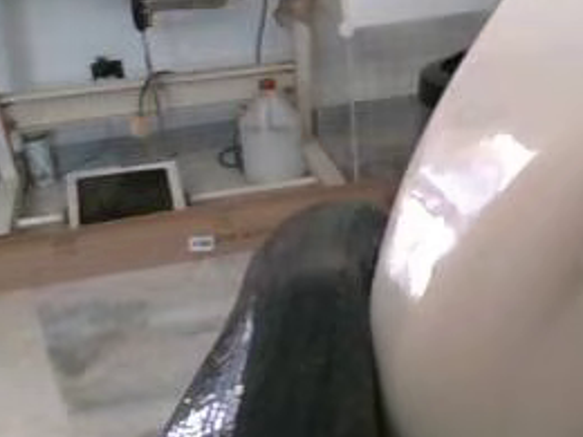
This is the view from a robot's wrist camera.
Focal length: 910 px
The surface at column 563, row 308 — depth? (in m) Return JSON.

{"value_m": 0.058}

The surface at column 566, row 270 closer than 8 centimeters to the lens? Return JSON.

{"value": true}

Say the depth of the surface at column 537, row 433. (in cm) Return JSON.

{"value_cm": 6.3}

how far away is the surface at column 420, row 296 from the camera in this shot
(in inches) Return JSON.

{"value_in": 2.4}

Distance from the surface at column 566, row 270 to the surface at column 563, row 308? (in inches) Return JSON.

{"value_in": 0.1}

